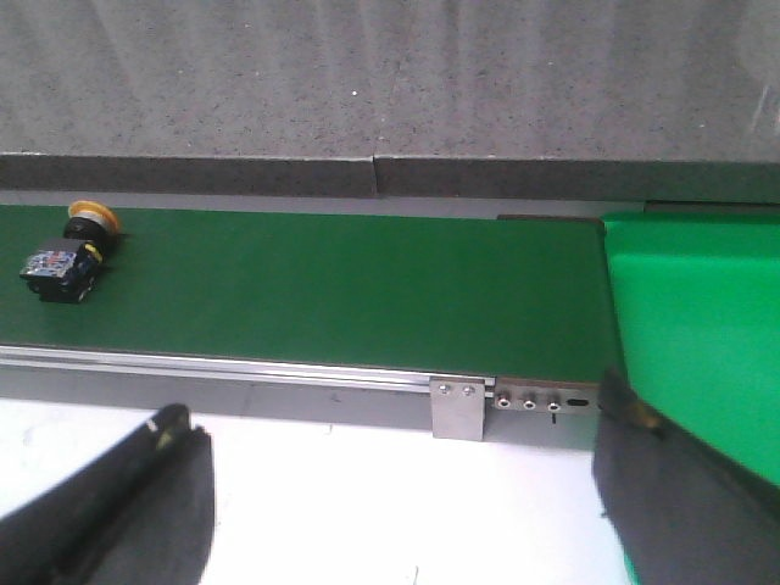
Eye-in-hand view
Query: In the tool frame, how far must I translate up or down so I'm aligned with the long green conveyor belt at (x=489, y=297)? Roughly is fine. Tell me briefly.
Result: Shift 8 centimetres down.
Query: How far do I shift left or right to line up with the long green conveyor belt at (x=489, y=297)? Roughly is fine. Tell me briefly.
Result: Close to 6 centimetres to the right.
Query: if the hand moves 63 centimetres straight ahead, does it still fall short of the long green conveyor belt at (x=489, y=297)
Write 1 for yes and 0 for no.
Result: 0
